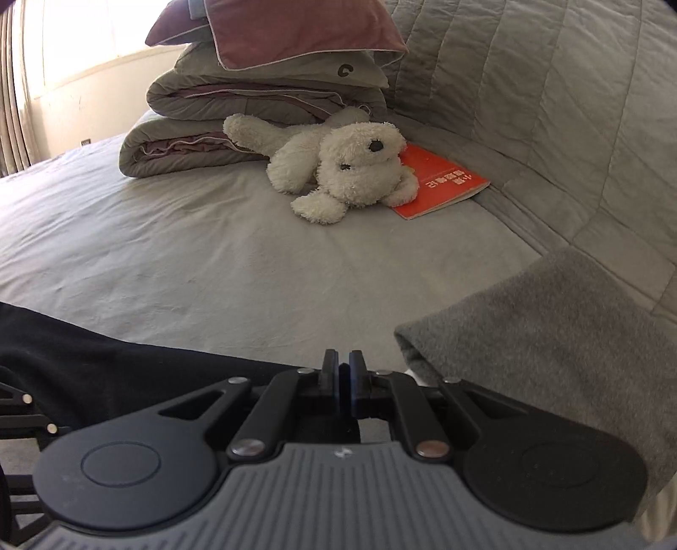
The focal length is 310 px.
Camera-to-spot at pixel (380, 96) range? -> ~0.617 m
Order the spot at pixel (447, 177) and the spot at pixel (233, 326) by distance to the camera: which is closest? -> the spot at pixel (233, 326)
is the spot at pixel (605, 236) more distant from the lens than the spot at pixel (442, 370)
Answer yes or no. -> yes
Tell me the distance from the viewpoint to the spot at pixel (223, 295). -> ~0.301 m
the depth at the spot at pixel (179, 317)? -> ~0.277 m
